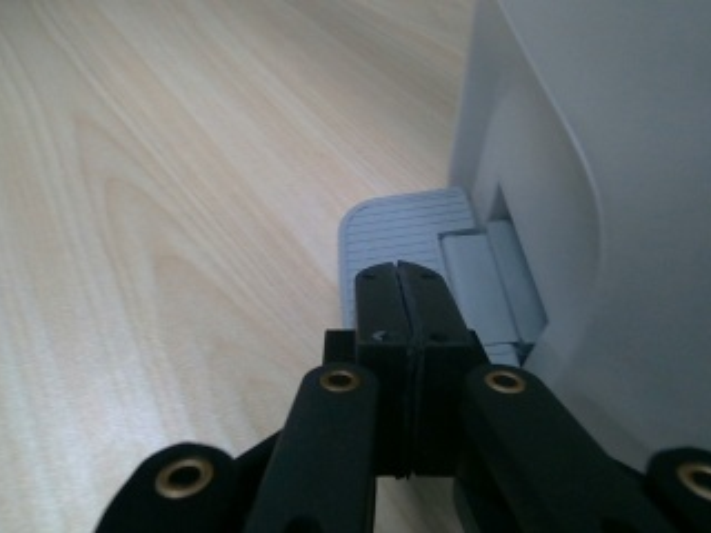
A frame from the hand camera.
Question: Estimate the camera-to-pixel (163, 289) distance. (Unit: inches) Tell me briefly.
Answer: Estimated at 5.4 inches.

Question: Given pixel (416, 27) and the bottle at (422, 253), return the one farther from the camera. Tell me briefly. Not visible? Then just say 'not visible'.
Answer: not visible

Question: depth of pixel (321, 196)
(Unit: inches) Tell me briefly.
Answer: Estimated at 6.3 inches.

